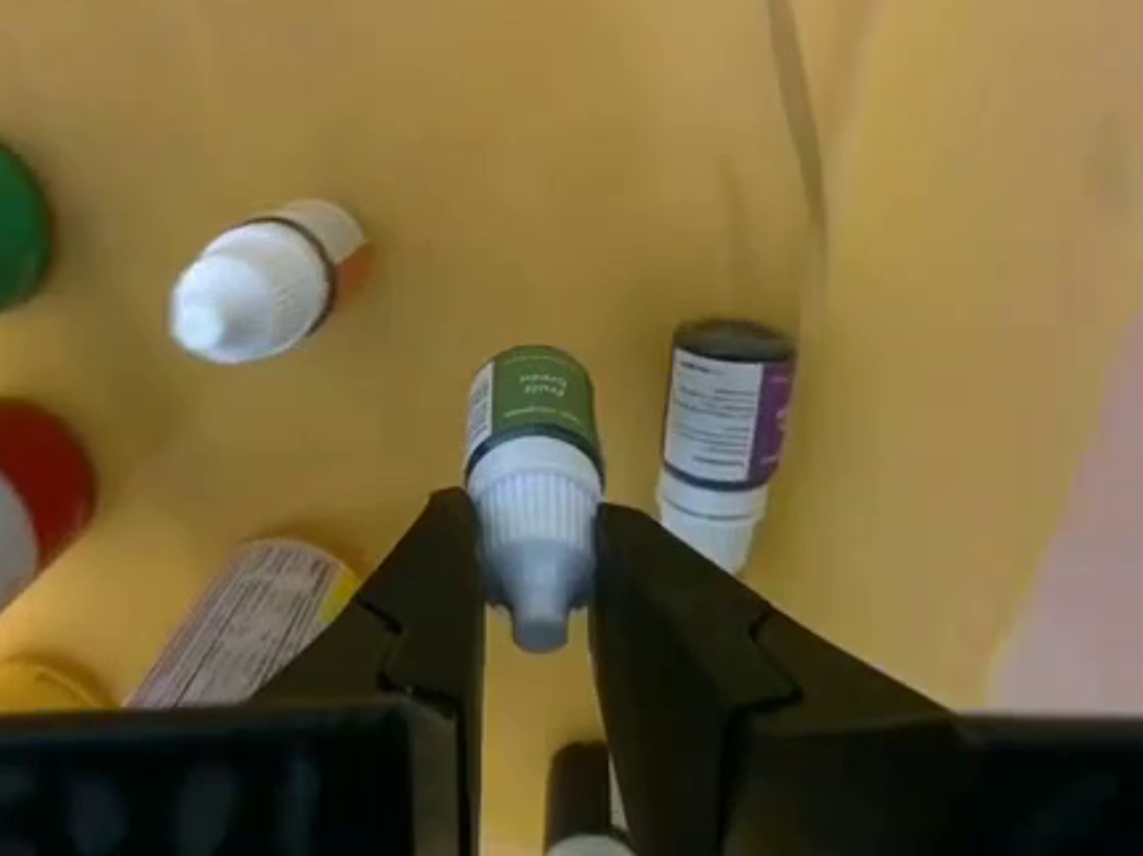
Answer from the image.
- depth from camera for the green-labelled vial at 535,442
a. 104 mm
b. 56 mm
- a
